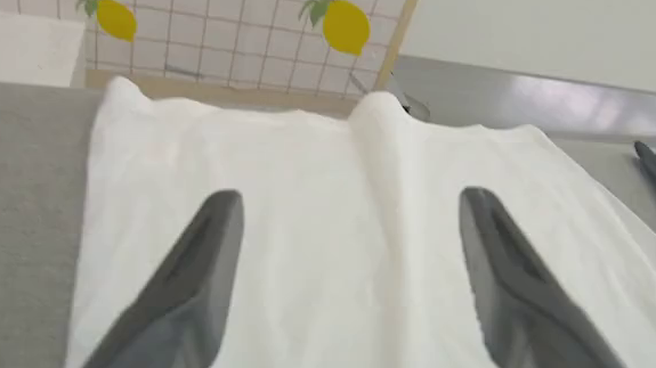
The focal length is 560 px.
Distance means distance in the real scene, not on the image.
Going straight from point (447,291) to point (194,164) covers 15 cm.
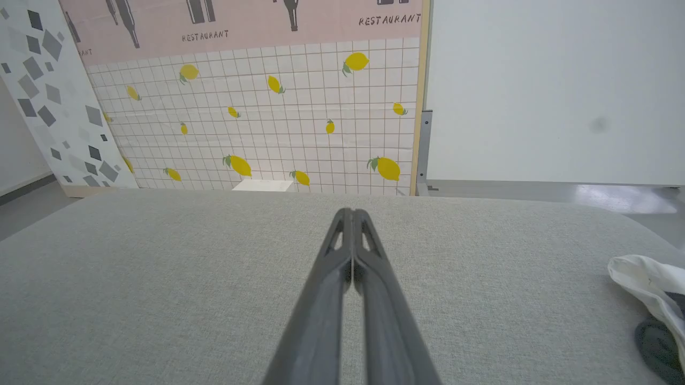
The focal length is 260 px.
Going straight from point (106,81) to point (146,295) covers 115 cm.
